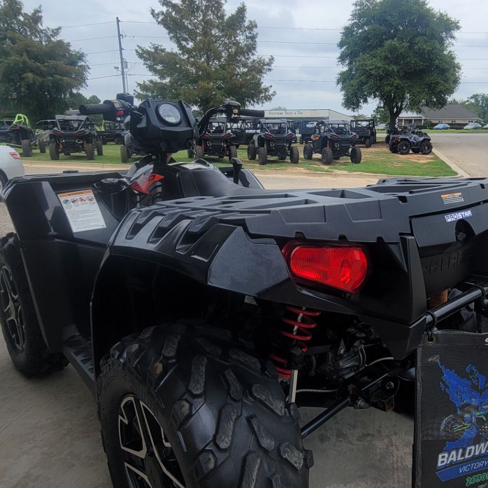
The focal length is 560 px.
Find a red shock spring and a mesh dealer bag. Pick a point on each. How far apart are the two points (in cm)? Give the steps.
Red shock spring: at (294, 334), depth ≈ 146.8 cm
Mesh dealer bag: at (462, 435), depth ≈ 144.1 cm
Difference in the image plane ≈ 49.8 cm
Depth difference = 146.8 - 144.1 = 2.7 cm
Distance = sqrt(difference in the image plane^2 + depth difference^2) = sqrt(49.8^2 + 2.7^2) = 49.9 cm
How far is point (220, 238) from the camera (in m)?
1.20
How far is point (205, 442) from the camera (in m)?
1.23
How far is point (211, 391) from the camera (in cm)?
127.5
